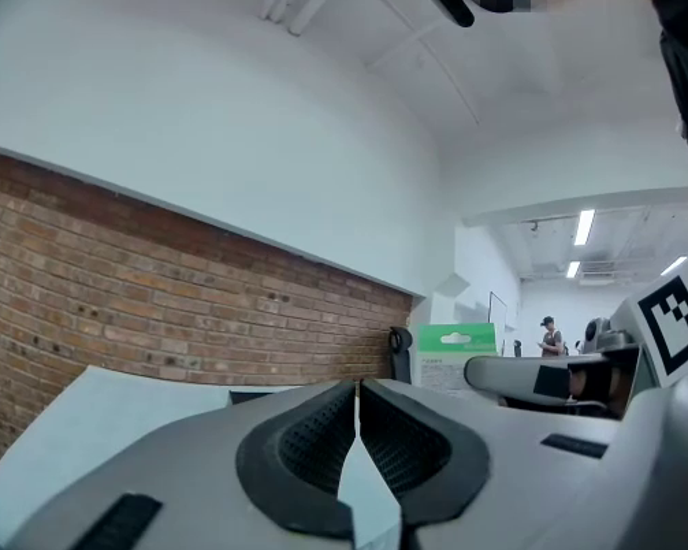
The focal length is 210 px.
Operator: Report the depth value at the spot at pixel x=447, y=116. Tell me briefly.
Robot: The z-distance from the camera to the spot at pixel x=447, y=116 is 157.1cm.
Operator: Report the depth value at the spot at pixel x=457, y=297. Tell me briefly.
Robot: The z-distance from the camera to the spot at pixel x=457, y=297 is 186.7cm.
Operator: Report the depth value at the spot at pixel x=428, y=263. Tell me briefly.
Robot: The z-distance from the camera to the spot at pixel x=428, y=263 is 155.8cm.
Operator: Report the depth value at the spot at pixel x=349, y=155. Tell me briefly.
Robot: The z-distance from the camera to the spot at pixel x=349, y=155 is 108.9cm.
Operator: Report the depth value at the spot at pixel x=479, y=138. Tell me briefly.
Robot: The z-distance from the camera to the spot at pixel x=479, y=138 is 154.9cm.
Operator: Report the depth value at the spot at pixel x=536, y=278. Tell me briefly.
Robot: The z-distance from the camera to the spot at pixel x=536, y=278 is 418.4cm.
